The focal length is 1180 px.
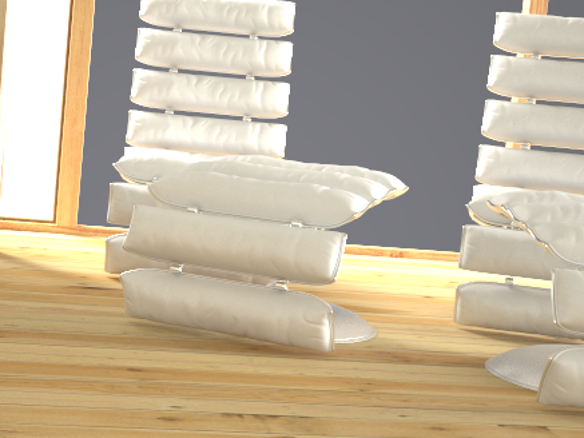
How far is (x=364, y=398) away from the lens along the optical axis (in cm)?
245

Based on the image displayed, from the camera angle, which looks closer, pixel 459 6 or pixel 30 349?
pixel 30 349

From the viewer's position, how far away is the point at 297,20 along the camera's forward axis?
481 cm

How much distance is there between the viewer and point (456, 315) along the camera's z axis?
341cm

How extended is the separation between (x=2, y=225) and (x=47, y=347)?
210 centimetres

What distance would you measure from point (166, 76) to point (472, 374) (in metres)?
1.89

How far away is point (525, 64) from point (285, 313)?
159 centimetres

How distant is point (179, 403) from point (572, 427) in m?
0.79

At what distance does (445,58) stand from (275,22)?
0.95 metres

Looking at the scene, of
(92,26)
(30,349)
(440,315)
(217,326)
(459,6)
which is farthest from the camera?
(459,6)

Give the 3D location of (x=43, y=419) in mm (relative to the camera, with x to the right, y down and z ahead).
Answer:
(-432, 350, 2032)

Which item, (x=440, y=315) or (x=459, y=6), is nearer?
(x=440, y=315)

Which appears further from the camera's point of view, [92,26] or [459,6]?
[459,6]

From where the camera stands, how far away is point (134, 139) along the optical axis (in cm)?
418

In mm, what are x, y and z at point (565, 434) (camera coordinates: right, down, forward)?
(530, 419, 2336)

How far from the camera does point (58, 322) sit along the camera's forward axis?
9.48 feet

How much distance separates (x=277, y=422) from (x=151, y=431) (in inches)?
10.4

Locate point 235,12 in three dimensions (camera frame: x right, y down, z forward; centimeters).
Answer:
(-21, -75, 433)

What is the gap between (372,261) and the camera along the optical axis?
4.80 m

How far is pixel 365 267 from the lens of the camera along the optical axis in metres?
4.57

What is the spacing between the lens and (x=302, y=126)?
192 inches

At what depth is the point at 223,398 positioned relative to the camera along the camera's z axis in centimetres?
232

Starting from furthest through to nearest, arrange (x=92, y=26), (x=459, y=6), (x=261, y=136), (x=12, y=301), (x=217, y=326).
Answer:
(x=459, y=6) → (x=92, y=26) → (x=261, y=136) → (x=12, y=301) → (x=217, y=326)
